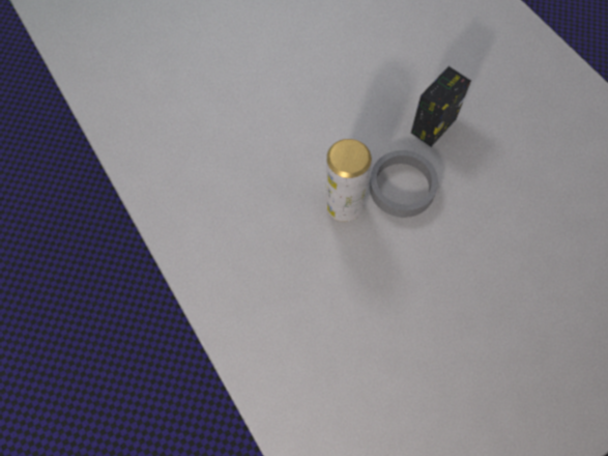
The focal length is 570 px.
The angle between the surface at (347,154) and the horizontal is 0°.
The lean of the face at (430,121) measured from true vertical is 0°.
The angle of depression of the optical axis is 67°.
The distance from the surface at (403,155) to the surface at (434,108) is 81 millimetres.
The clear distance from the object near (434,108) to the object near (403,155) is 33 millimetres.
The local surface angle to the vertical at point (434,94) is 90°.
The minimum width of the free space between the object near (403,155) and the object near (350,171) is 13 millimetres.
